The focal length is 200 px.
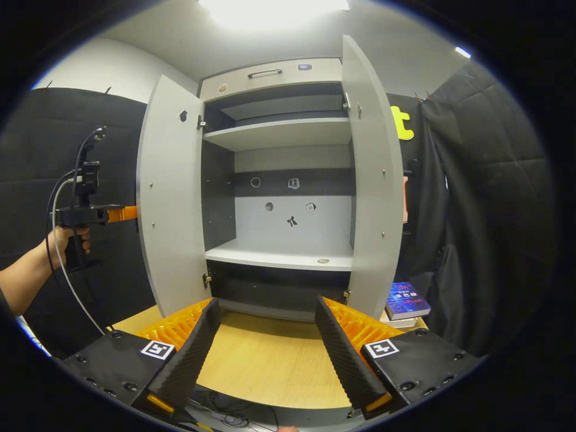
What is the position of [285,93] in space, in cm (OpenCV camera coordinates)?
(0.4, -50.9, 57.7)

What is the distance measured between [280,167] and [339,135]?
0.32 m

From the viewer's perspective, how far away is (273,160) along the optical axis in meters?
0.85

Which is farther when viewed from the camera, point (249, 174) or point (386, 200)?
point (249, 174)

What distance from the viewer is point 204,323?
10.0 cm

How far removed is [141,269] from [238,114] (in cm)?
115.4

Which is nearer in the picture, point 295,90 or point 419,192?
point 295,90

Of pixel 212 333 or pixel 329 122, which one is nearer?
pixel 212 333

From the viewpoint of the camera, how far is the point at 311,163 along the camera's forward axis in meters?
0.82

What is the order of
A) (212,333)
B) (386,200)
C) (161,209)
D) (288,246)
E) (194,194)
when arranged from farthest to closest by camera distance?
(288,246) → (194,194) → (161,209) → (386,200) → (212,333)

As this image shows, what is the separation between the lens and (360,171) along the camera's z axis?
446 mm

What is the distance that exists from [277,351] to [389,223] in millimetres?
562

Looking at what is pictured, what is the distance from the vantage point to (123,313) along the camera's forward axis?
68.1cm

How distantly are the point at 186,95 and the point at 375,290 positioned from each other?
0.78 metres

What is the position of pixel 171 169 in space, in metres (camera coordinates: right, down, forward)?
(-0.317, -0.149, 0.446)

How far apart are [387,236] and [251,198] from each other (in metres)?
0.72

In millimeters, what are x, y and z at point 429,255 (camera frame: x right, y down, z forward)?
(872, 262, 915)

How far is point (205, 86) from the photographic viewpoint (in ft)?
1.78

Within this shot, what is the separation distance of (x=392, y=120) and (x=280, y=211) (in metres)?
0.70

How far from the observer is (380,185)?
0.30 metres

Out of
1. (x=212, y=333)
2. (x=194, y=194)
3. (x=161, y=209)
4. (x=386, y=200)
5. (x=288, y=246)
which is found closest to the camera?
(x=212, y=333)

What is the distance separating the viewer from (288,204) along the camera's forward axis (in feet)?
2.86

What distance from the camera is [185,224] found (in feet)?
1.70
